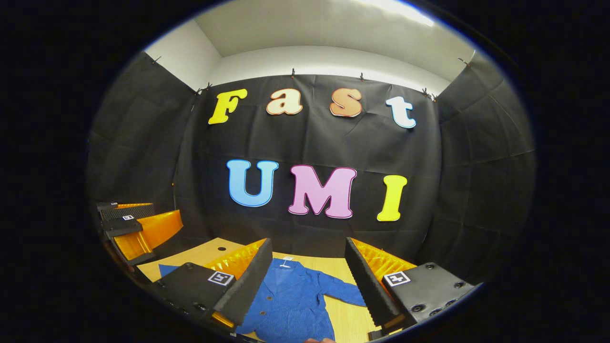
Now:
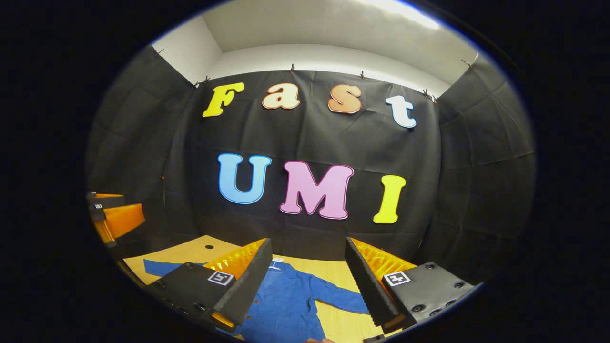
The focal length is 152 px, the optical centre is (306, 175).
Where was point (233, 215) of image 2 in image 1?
[244, 217]
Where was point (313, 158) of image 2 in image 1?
[318, 161]
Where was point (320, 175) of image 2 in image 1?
[325, 177]
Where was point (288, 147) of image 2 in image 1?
[294, 152]
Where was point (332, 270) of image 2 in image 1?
[339, 266]
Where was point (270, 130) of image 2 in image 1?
[276, 135]
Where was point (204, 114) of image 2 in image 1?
[209, 121]
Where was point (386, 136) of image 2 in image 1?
[387, 137]
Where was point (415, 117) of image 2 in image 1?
[415, 117]
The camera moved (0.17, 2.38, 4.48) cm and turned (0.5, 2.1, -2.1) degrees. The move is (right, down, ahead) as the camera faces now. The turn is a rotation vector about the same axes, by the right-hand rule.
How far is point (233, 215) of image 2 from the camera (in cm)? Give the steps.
Match in image 1: (244, 217)
Lens distortion: too large to triangulate
Estimated depth ≈ 79.8 cm
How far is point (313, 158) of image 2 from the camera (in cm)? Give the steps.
Match in image 1: (318, 161)
Lens distortion: small
With the camera's turn undone = (318, 161) rotated by (-0.5, -2.1, 2.1) degrees = (313, 163)
Parallax in y = 163 − 158 = 5 px, too small to triangulate
Estimated depth ≈ 76.6 cm
